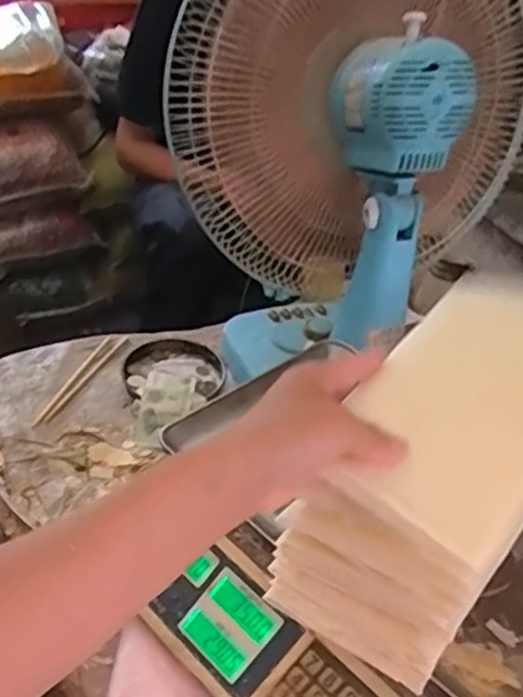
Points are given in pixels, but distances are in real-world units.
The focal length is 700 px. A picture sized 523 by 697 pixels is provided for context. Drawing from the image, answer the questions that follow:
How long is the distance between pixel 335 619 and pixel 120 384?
54.6 centimetres

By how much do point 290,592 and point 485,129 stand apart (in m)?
0.67

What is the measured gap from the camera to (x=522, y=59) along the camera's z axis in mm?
912

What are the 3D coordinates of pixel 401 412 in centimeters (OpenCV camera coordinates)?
(8.6, 4.3, 45.0)

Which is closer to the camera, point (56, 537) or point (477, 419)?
point (56, 537)

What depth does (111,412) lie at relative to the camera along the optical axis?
877mm

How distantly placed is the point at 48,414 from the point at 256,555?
1.369 feet

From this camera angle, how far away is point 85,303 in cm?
183.1

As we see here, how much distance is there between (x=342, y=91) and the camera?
0.80 m

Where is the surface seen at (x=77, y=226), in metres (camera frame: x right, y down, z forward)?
(-0.452, -0.284, 1.740)

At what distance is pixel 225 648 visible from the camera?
19.90 inches

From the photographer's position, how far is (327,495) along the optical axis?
0.42 meters

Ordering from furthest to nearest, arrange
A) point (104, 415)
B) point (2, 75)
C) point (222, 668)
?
point (2, 75) > point (104, 415) > point (222, 668)

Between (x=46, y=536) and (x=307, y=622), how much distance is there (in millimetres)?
209

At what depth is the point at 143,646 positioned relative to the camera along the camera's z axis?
1.713ft

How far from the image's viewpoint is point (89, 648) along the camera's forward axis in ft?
1.08

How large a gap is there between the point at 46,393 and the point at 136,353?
140 mm

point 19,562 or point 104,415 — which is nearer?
point 19,562

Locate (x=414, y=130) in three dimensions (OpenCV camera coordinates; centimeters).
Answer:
(13.8, -19.5, 73.1)

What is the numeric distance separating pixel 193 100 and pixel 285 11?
0.13 metres

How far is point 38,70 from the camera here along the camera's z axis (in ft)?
5.18

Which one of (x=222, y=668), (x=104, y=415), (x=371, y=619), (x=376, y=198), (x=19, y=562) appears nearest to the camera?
(x=19, y=562)

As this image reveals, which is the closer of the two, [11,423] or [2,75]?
[11,423]
